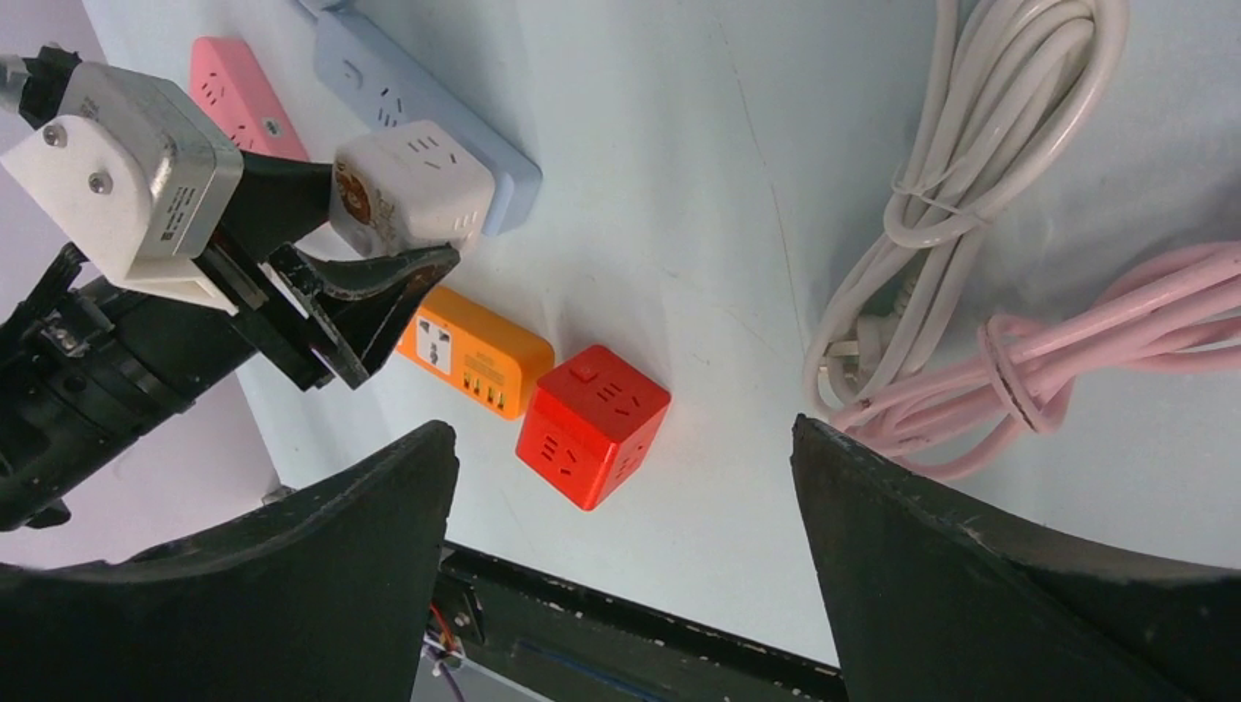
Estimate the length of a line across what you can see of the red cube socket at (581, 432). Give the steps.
Actual span ≈ 8.0 cm
Opposite edges: (547, 480), (630, 366)
Apparent span = √((630 - 547)² + (480 - 366)²) = 141 px
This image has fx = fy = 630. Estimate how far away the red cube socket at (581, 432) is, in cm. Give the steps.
Distance = focal length × actual span / apparent span = 630 × 8.0 / 141 = 35.7 cm
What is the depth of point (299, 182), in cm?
29.6
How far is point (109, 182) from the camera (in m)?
0.170
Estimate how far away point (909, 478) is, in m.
0.101
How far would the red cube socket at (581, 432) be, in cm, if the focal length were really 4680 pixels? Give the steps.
Distance = focal length × actual span / apparent span = 4680 × 8.0 / 141 = 265.5 cm
